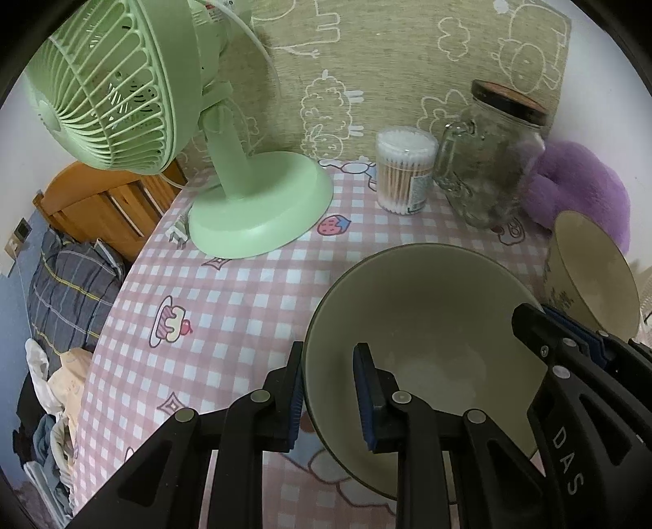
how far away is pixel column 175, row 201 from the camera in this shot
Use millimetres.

299 mm.

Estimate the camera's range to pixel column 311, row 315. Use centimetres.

19.0 cm.

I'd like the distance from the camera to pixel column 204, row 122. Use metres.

0.158 m.

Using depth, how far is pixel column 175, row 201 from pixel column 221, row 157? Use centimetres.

15.1 cm.

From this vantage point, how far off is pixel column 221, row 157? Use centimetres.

20.5 cm.

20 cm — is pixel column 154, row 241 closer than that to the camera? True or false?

False.

